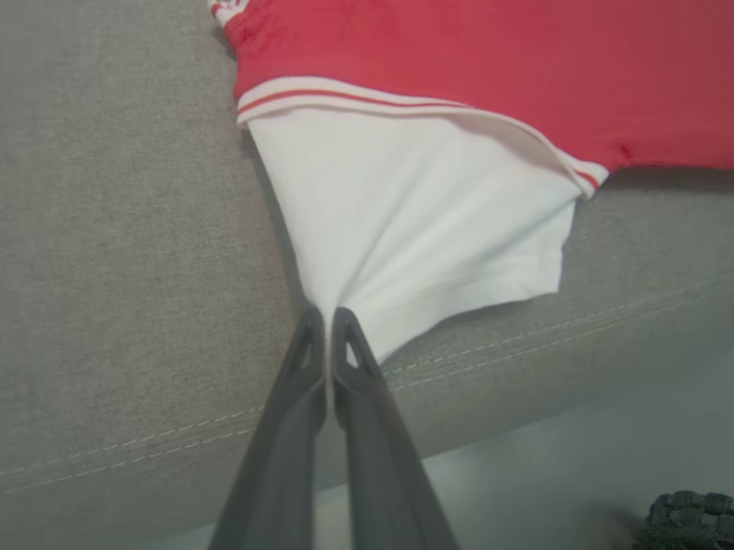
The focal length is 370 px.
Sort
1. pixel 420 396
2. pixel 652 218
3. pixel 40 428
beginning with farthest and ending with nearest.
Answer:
pixel 652 218 → pixel 420 396 → pixel 40 428

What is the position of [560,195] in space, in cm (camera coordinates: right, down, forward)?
(8.1, -3.3, 16.5)

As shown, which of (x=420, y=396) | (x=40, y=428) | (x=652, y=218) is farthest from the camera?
(x=652, y=218)

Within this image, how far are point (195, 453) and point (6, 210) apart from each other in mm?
119

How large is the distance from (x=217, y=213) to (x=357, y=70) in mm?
88

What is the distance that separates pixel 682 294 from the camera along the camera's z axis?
0.642 feet

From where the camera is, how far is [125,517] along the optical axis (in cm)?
12.0

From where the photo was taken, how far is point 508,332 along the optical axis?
0.17 metres

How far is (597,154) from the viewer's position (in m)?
0.18

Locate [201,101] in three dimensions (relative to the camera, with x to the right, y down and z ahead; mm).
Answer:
(-74, -78, 165)

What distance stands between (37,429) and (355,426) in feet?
0.40

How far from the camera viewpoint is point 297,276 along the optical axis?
5.81 inches

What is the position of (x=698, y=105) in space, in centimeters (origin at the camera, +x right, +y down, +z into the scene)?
(17.6, -9.0, 20.9)

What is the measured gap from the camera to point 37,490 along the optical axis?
0.363ft

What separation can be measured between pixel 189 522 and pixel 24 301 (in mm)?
101

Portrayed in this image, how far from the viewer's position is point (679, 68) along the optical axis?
0.717ft

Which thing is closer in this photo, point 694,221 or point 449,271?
point 449,271

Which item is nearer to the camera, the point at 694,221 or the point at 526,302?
the point at 526,302

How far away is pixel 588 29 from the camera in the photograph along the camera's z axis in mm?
214

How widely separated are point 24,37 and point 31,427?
0.18 metres

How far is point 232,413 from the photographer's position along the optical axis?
135 mm

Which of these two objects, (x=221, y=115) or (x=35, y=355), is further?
(x=221, y=115)

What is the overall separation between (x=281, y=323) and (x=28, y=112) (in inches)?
5.64
